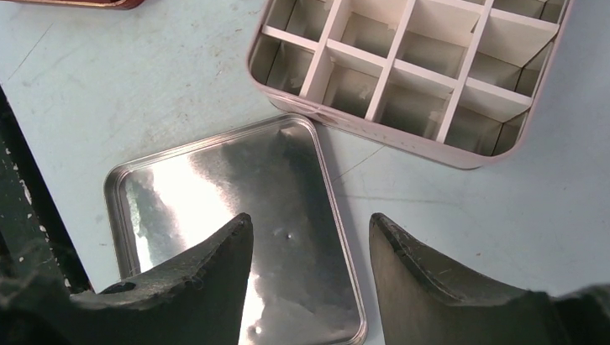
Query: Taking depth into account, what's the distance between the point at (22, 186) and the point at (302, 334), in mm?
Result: About 283 mm apart.
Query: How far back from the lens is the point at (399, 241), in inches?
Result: About 4.2 in.
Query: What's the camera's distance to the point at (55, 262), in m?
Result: It's 0.318 m away.
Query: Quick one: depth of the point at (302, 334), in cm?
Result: About 28.0 cm.
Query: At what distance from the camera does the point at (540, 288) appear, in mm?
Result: The point at (540, 288) sits about 255 mm away.
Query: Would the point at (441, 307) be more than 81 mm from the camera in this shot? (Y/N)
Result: N.
